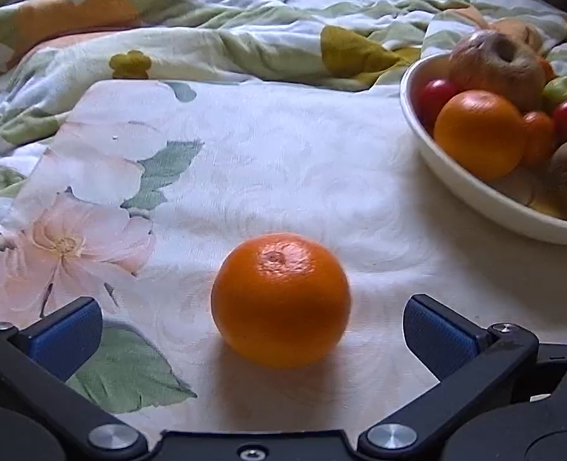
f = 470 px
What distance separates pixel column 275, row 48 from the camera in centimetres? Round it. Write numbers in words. seventy centimetres
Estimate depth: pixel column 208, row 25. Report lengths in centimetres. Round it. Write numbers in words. seventy-nine centimetres
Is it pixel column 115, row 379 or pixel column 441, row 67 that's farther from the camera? pixel column 441, row 67
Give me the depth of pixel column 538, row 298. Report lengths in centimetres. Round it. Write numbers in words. twenty-three centimetres
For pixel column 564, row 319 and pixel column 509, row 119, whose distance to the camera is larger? pixel column 509, row 119
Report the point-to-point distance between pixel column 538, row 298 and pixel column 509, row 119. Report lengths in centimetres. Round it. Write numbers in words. ten centimetres
